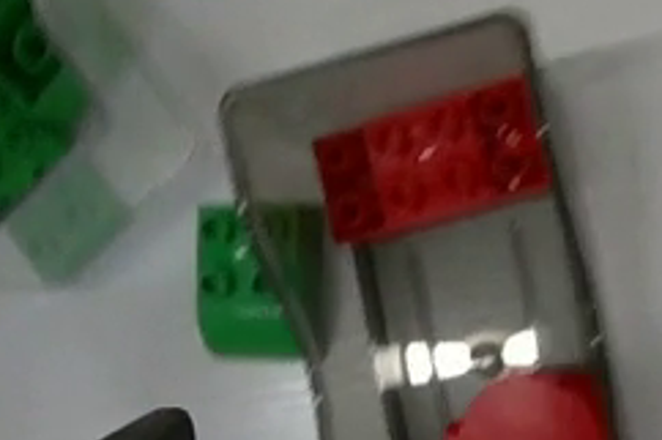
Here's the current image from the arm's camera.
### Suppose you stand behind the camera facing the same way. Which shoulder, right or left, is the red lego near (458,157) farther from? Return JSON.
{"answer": "left"}

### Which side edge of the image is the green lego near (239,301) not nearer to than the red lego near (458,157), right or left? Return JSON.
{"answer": "right"}

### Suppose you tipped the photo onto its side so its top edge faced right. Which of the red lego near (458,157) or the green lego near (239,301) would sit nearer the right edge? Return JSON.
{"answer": "the red lego"}

